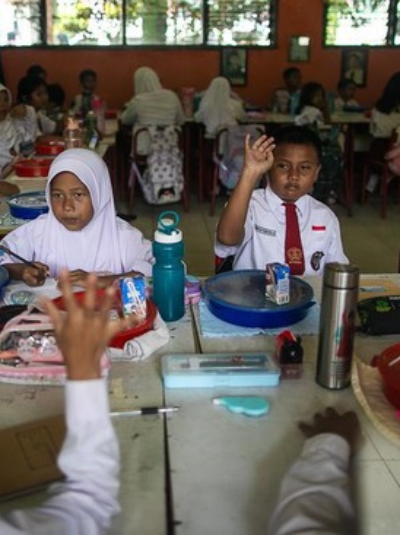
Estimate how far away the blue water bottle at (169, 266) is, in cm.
170.9
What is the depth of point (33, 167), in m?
4.004
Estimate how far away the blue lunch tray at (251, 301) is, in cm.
169.9
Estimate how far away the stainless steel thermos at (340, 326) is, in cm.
132.3
